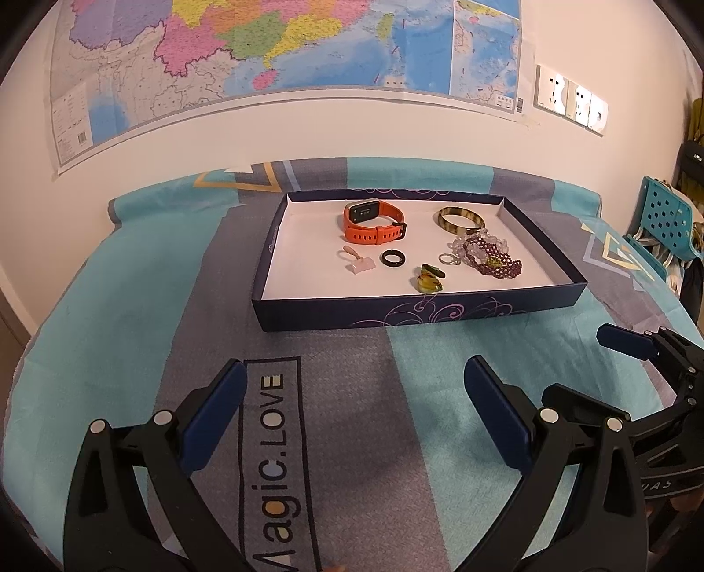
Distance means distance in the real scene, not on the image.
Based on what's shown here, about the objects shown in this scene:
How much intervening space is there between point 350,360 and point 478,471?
0.109 meters

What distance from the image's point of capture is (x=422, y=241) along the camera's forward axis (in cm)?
27.8

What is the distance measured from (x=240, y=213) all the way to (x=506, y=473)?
0.379m

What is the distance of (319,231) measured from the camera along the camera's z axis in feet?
0.942

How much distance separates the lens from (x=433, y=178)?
0.391 metres

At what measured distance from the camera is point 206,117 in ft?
0.996

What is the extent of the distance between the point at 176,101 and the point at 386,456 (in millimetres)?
492

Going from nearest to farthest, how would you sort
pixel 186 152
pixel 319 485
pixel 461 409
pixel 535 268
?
pixel 319 485 → pixel 461 409 → pixel 535 268 → pixel 186 152

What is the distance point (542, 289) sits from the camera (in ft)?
0.600

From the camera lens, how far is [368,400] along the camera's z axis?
0.497 feet

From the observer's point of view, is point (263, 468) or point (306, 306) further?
point (306, 306)

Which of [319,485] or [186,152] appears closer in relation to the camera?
[319,485]

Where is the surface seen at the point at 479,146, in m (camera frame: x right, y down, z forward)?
(0.212, -0.232, 0.382)

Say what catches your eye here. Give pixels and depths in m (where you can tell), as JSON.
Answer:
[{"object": "pink ring", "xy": [359, 262]}, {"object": "dark blue tray", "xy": [409, 315], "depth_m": 0.186}, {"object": "teal chair", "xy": [665, 220]}, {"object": "purple beaded bracelet", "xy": [497, 262]}, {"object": "orange watch", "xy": [373, 220]}, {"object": "brown bangle", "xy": [461, 219]}]

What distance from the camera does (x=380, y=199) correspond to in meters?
0.318

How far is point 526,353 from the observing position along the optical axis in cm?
17.2

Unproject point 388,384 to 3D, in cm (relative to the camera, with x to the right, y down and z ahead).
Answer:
(2.1, 6.3, 16.0)

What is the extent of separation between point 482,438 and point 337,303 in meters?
0.125
